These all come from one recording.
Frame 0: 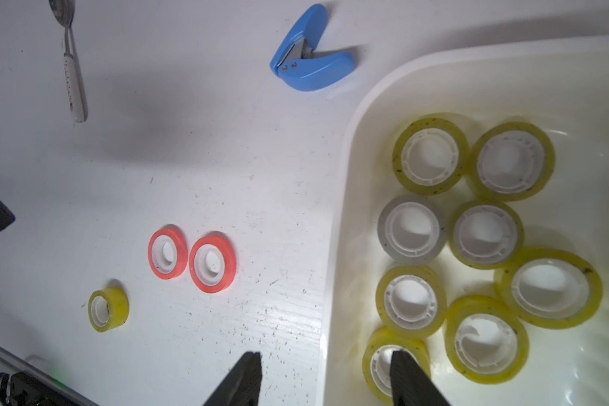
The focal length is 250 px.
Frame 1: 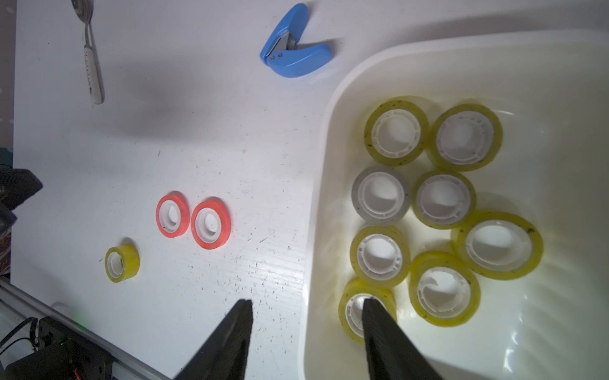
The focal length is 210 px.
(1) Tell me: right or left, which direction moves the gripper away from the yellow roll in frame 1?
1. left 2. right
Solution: 1
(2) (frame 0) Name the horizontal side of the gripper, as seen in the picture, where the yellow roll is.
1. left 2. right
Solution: 2
